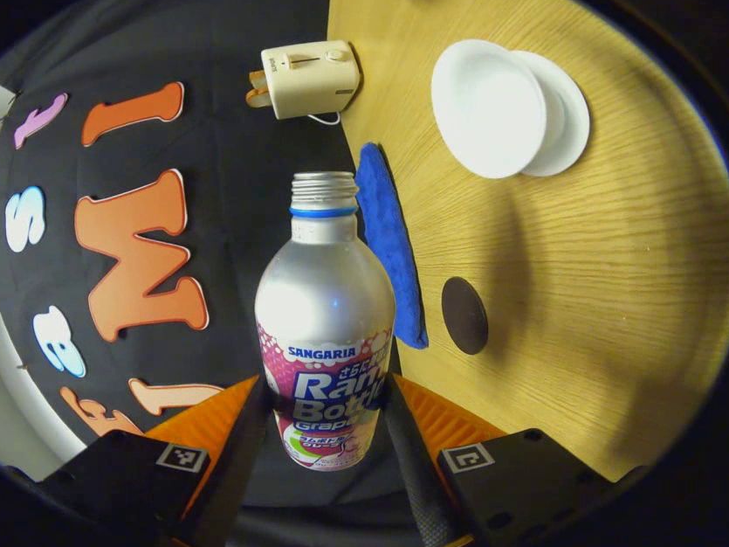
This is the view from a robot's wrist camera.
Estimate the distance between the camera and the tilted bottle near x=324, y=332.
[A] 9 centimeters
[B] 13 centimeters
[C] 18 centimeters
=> [A]
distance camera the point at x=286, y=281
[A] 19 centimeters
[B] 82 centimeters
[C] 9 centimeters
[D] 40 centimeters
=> [C]
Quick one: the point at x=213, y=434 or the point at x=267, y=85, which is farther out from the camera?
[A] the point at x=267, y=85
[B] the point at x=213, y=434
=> [A]
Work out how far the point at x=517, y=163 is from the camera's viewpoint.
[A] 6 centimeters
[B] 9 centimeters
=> [B]
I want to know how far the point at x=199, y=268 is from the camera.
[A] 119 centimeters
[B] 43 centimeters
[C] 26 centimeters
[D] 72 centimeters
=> [B]
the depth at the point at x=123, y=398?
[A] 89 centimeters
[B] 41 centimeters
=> [B]
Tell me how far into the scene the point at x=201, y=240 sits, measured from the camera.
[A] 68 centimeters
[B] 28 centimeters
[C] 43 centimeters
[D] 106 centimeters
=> [C]
